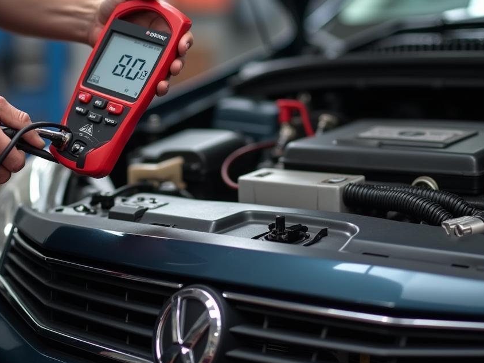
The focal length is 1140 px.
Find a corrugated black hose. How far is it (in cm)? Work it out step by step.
Pixel: (438, 198)
Edges: (366, 184), (477, 211)
Span in pixels = sqrt((477 - 366)^2 + (211 - 184)^2) = 114 px
Real span: about 17.3 cm
Distance = focal length * real span / span in pixels = 1140 * 17.3 / 114 = 173.0 cm
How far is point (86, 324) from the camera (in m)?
1.703
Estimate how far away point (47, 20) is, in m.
2.073
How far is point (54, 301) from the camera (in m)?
1.747
